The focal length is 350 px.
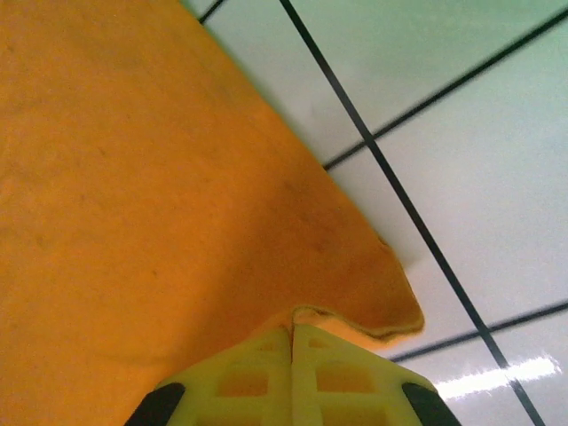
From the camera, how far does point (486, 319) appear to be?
15.3 centimetres

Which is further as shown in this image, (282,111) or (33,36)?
(33,36)

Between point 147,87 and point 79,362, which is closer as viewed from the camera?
point 147,87

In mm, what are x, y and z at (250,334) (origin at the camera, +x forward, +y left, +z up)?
(205, 19, -69)

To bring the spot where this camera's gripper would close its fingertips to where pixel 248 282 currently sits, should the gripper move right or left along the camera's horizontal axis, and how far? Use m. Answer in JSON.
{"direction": "left", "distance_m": 0.022}

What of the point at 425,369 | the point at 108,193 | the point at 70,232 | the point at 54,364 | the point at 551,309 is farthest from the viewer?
the point at 54,364

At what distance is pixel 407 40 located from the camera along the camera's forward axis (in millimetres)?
145

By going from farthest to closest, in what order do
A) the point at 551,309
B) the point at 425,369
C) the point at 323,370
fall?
the point at 425,369 > the point at 551,309 > the point at 323,370

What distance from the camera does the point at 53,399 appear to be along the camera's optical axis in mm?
302

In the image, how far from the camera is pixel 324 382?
0.071 meters

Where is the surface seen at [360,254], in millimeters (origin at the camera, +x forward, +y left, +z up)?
(169, -37, -18)

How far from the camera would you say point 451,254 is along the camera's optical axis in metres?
0.154

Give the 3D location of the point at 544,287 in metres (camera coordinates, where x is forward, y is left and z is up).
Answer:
(0.142, -0.107, -0.029)

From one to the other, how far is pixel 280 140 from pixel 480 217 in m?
0.097

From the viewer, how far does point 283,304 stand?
0.629 ft

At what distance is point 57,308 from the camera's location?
0.276 m

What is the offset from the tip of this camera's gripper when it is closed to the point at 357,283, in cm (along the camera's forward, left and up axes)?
(7.9, -3.4, 0.2)

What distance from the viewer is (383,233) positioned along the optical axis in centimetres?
16.5

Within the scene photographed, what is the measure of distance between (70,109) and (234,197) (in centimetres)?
13.4

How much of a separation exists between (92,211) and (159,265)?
6.3 cm

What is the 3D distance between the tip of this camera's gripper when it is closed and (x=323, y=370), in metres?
0.024

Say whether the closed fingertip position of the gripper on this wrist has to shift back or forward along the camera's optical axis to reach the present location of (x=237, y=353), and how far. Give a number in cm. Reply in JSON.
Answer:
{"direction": "back", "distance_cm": 1.8}

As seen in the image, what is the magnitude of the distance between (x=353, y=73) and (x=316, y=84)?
1.8 centimetres

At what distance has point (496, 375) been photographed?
15.6cm

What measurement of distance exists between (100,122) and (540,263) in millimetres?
247
